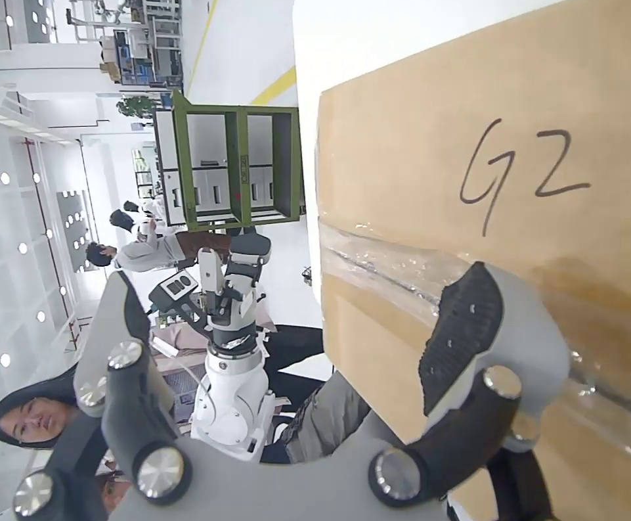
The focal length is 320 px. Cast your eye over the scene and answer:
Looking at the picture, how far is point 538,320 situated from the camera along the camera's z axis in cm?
7.7

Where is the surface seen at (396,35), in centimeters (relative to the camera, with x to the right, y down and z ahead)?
(9.4, -26.5, 36.2)

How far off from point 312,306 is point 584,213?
2.391 metres

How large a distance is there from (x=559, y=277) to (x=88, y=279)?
7.386 metres

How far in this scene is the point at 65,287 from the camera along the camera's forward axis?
5.726 meters

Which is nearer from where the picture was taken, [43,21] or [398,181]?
[398,181]

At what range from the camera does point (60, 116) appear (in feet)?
17.671

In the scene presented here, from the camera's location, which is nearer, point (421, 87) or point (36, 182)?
point (421, 87)

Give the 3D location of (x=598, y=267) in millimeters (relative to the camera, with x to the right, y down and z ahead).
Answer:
(88, 2, 99)

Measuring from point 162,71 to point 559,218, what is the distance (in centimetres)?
646.8

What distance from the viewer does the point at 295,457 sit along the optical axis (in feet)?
2.954

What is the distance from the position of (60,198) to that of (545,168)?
7579 millimetres

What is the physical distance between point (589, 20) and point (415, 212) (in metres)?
0.095

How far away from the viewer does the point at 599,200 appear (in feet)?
0.313

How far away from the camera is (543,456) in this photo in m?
0.126

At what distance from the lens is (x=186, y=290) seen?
16.29 inches

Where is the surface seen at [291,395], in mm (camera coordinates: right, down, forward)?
(-109, 544, 1259)

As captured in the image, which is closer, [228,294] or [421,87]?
[421,87]

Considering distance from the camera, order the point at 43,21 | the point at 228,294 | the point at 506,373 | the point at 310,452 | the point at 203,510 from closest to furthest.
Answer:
the point at 203,510, the point at 506,373, the point at 228,294, the point at 310,452, the point at 43,21

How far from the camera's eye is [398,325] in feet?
0.649

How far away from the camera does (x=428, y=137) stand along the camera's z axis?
0.148 meters

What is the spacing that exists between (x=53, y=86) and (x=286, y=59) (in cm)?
491.9

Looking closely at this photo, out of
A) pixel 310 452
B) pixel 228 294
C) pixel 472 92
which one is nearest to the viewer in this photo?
pixel 472 92
